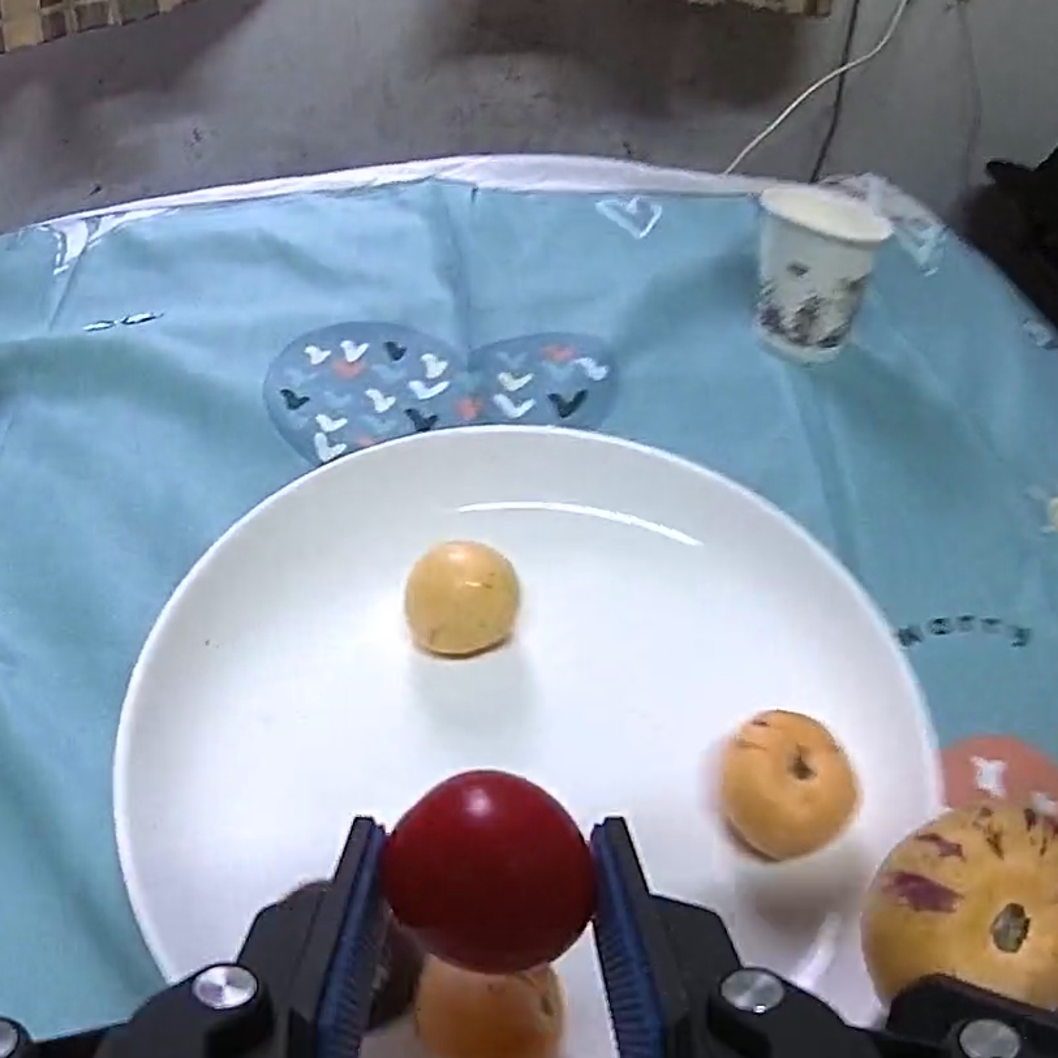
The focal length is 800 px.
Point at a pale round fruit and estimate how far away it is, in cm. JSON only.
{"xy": [461, 598], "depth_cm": 25.4}
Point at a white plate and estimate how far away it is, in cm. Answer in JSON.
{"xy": [276, 719], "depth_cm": 25.6}
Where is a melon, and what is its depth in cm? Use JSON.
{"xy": [979, 904], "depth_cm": 10.6}
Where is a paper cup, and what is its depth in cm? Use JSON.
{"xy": [813, 275], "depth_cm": 35.3}
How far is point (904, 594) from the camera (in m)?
0.308
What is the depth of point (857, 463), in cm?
35.1
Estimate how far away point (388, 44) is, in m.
0.754
